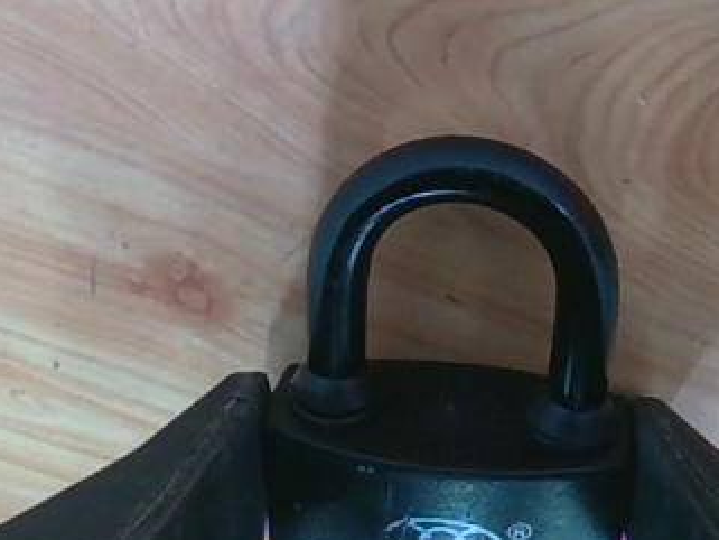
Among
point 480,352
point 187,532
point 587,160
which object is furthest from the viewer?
point 480,352

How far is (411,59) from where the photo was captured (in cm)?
12.6

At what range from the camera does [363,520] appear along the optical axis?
13.2 centimetres

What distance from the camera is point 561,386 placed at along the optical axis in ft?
0.43

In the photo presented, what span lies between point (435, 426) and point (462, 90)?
0.05 m

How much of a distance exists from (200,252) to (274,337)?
0.059 ft

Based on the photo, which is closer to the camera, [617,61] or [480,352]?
[617,61]

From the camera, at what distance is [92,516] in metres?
0.09

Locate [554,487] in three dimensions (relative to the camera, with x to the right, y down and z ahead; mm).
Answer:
(26, 29, 126)

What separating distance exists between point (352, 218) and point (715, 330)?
2.18 inches

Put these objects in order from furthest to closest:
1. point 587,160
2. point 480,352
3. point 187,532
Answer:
point 480,352 → point 587,160 → point 187,532

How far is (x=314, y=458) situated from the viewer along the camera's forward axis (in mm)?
133

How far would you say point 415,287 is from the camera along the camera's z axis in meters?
0.14

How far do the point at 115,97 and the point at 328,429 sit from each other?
0.181 ft

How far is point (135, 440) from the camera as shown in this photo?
0.18m

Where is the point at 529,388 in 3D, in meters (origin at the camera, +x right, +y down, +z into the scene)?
(0.026, 0.018, 0.143)

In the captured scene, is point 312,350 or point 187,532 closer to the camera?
point 187,532

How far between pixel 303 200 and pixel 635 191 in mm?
47

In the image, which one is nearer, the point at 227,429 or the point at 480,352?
the point at 227,429

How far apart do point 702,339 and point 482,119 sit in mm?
46

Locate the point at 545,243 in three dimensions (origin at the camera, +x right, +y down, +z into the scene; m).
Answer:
(0.024, -0.003, 0.122)

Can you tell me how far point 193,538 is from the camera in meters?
0.11

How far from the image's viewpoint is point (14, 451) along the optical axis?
18.5cm
